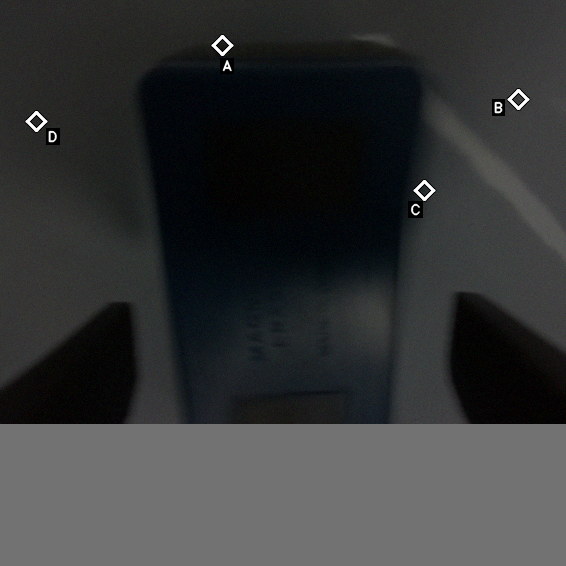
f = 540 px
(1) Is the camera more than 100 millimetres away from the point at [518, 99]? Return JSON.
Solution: {"estimate": true}
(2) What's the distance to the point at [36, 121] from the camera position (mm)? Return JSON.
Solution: {"estimate_mm": 130}
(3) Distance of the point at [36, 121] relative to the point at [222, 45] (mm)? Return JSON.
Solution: {"estimate_mm": 48}
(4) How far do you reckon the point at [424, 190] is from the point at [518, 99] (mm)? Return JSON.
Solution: {"estimate_mm": 32}
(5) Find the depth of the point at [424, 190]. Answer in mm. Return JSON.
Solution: {"estimate_mm": 144}
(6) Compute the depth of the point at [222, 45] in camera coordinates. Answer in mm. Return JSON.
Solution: {"estimate_mm": 128}
